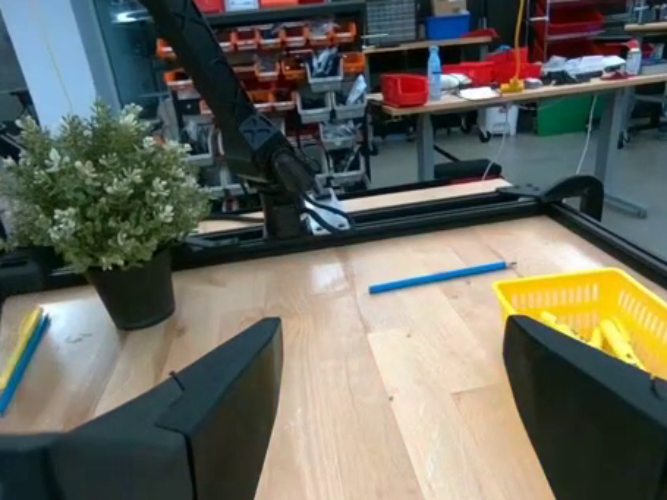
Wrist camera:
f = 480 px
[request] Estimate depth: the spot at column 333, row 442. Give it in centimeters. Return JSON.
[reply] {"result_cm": 33.3}
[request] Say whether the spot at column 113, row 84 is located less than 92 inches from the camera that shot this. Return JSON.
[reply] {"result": false}
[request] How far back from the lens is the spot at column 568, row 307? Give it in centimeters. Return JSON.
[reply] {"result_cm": 39.9}
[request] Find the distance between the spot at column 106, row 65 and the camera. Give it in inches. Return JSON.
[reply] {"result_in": 183.0}
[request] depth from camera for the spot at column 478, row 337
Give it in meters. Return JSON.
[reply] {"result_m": 0.423}
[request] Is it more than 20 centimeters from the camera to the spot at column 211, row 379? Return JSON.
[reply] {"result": false}
